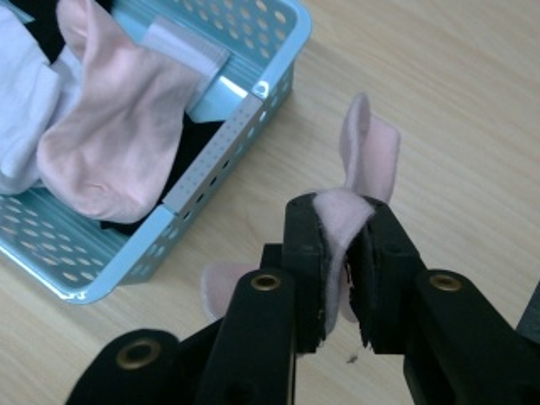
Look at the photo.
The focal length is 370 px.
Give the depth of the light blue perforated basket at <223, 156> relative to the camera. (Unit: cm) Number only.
20.5

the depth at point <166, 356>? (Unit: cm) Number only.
5.7

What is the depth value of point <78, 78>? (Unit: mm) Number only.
285

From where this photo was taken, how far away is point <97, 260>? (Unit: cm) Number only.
25.9

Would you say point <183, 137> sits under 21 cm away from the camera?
no

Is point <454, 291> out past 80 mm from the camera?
no

